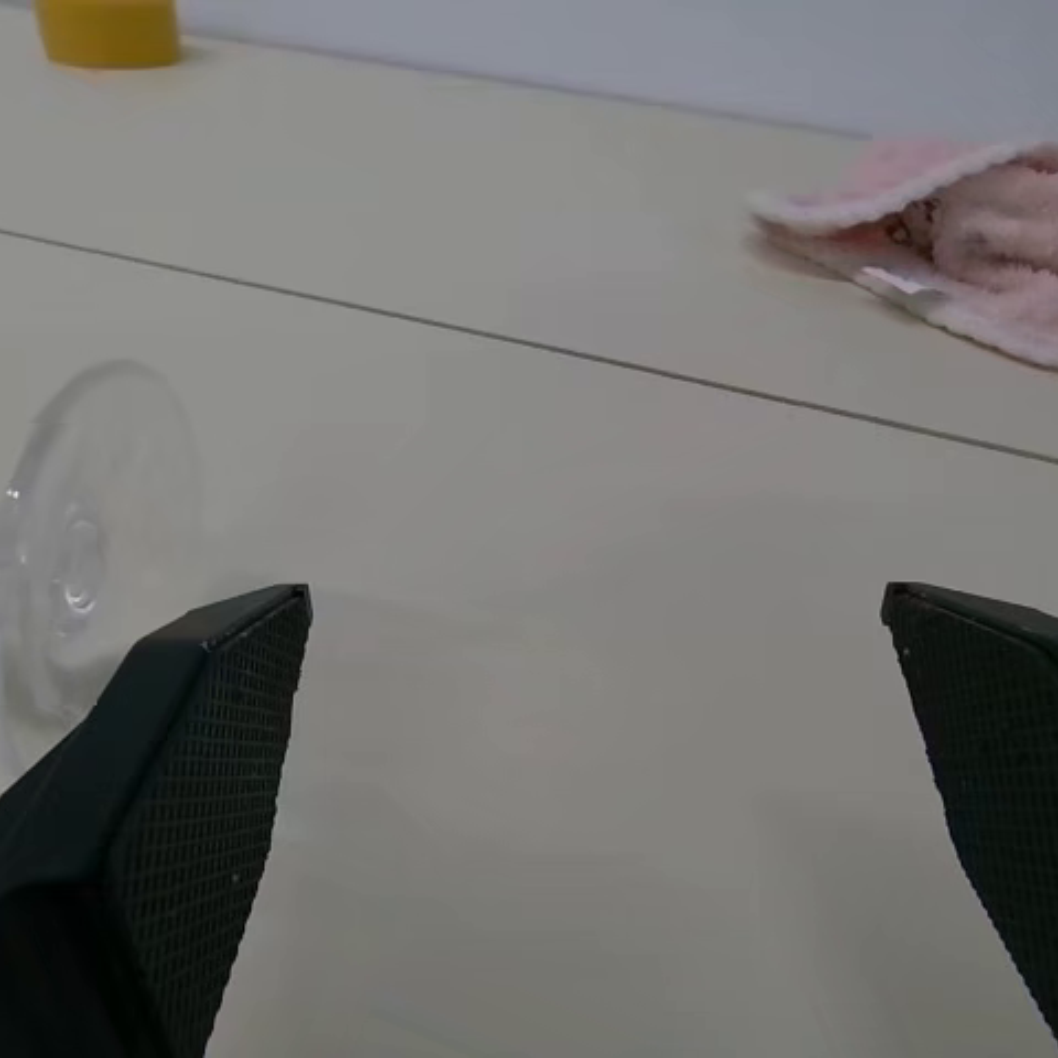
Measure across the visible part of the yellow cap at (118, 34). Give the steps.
Physical span ~ 8.0 cm
Opposite edges: (40, 34), (177, 34)
Apparent span = 177 - 40 = 137 px
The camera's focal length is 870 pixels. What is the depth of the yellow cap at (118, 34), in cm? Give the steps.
Depth = focal length * physical span / apparent span = 870 * 8.0 / 137 = 50.8 cm
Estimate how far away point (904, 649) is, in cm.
9.7
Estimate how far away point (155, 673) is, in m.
0.072
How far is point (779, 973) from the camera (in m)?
0.105
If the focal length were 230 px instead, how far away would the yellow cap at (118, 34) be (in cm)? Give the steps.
Depth = focal length * physical span / apparent span = 230 * 8.0 / 137 = 13.4 cm
